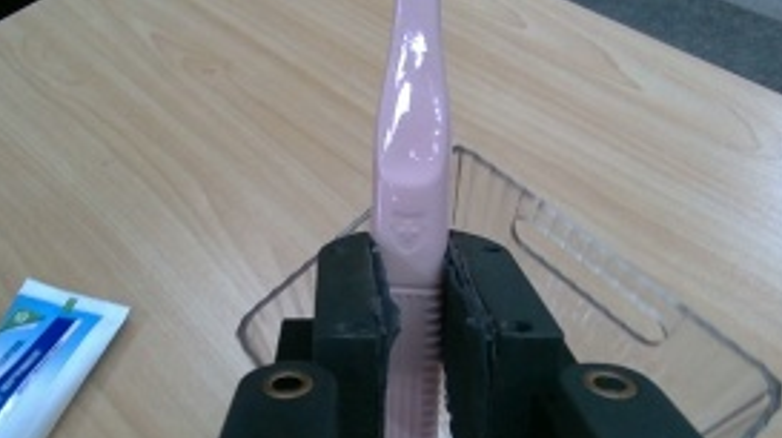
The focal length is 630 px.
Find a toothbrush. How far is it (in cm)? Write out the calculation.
Pixel: (411, 118)
Endpoints: (378, 248), (444, 249)
Apparent size = √((444 - 378)² + (249 - 248)²) = 66 px
Real size ≈ 1.0 cm
Distance = focal length × real size / apparent size = 630 × 1.0 / 66 = 9.5 cm
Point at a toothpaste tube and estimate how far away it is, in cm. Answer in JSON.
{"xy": [58, 327], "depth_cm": 28.6}
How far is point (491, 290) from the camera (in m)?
0.09
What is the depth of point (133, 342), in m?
0.29
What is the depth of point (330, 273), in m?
0.09
